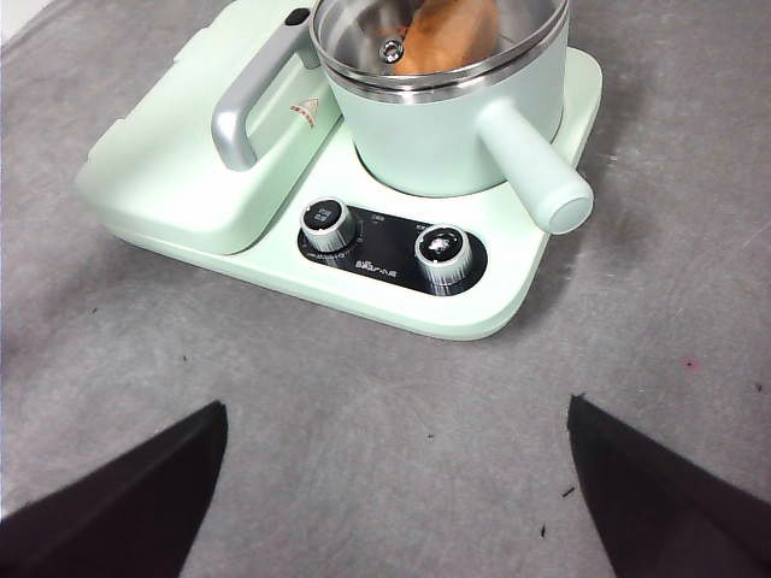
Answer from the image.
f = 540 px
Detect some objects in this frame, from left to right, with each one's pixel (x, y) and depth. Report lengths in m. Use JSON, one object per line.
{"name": "mint green electric cooker", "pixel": [283, 148], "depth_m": 0.390}
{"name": "orange-brown food item", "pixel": [442, 35], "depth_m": 0.332}
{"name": "mint green pot", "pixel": [470, 131], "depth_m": 0.320}

